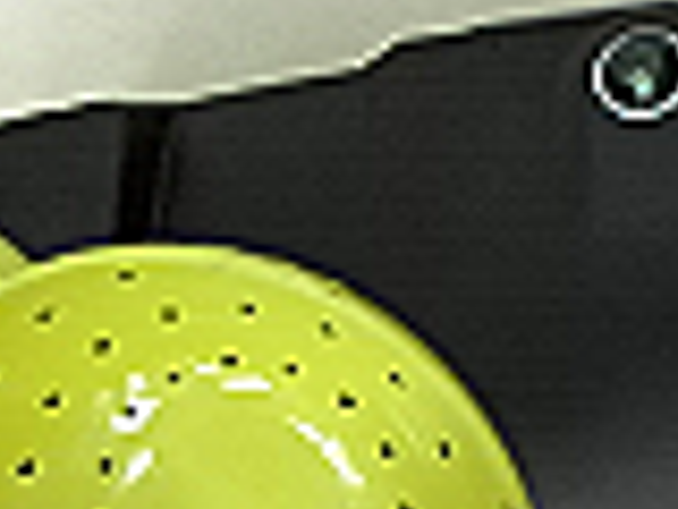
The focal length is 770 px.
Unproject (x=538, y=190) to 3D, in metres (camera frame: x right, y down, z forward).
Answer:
(0.115, -0.037, 0.434)

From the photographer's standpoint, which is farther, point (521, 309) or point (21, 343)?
point (521, 309)

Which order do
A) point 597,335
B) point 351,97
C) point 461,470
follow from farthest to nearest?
point 351,97, point 597,335, point 461,470

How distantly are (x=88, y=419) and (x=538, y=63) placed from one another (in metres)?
0.37

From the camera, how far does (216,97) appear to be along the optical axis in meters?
0.62

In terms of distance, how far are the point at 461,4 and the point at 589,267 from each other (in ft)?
1.51

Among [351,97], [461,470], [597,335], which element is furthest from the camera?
[351,97]

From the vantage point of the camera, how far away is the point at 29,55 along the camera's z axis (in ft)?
3.35

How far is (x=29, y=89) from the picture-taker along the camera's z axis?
1013mm

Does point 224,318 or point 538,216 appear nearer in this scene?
point 224,318

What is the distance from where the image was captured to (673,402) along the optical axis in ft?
1.24

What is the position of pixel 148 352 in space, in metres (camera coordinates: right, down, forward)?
(-0.036, 0.019, 0.151)

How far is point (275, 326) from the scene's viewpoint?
5.73 inches

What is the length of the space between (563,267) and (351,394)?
0.30 meters

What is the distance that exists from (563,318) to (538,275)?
2.8 cm

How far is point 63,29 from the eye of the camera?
100.3 centimetres

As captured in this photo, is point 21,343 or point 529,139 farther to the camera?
point 529,139

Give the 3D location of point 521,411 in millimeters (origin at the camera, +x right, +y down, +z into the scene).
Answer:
(99, 86, 408)

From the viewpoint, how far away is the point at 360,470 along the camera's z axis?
14.8cm

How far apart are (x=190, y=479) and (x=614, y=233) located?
32.0 centimetres

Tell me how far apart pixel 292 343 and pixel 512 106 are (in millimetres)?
342

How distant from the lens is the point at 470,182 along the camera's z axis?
451 mm

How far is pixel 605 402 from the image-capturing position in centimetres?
39.2
